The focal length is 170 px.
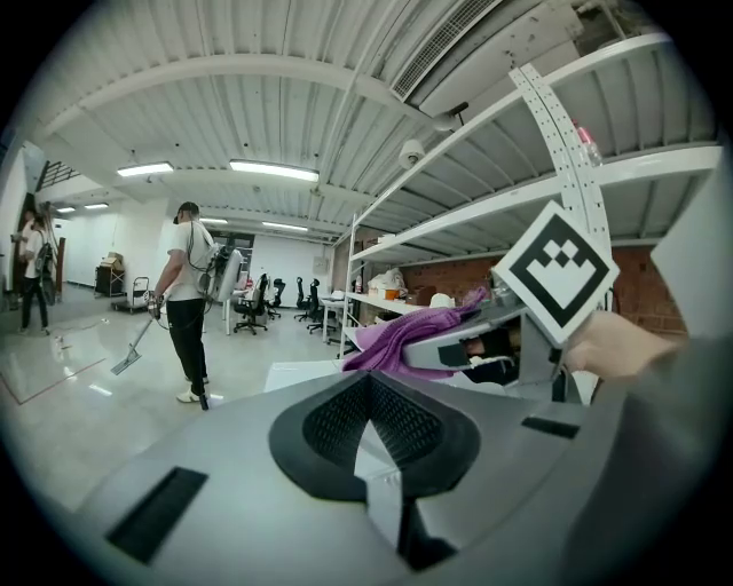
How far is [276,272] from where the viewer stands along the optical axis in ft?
16.870

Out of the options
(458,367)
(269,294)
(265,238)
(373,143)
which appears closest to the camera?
(458,367)

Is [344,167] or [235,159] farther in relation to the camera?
[344,167]

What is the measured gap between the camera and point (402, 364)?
0.575 feet

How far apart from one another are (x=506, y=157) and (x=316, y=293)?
12.140 feet

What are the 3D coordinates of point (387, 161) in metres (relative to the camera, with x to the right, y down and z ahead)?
(0.306, -1.873, 2.184)

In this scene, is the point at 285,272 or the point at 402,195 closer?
the point at 402,195

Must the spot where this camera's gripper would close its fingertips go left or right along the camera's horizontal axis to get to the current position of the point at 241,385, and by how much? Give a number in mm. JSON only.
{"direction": "left", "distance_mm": 1378}

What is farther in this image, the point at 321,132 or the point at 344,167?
the point at 344,167

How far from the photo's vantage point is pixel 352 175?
103.26 inches

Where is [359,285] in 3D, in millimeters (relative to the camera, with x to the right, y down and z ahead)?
(-88, -45, 1957)

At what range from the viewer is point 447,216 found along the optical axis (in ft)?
2.206

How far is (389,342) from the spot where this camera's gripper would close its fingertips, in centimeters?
6.6

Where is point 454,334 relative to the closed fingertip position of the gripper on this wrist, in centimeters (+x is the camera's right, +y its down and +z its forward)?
(6.2, -1.7, 1.7)

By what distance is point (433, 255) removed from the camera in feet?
4.603

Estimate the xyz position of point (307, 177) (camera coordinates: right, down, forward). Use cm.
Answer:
(-80.7, -152.4, 204.8)

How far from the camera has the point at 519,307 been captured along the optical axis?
95 mm

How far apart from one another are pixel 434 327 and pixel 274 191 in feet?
13.772

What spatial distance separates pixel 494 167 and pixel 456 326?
3.779ft

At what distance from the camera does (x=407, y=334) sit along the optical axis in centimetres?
17.3

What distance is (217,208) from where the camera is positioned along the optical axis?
3684 mm

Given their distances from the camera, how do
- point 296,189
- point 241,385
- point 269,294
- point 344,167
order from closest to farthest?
1. point 241,385
2. point 344,167
3. point 296,189
4. point 269,294

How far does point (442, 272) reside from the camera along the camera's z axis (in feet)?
4.982

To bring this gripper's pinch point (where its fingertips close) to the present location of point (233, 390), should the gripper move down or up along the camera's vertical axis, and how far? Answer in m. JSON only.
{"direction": "down", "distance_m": 1.003}

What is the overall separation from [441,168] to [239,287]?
434.0 centimetres

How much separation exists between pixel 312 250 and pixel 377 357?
18.848 feet

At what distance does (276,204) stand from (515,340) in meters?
4.881
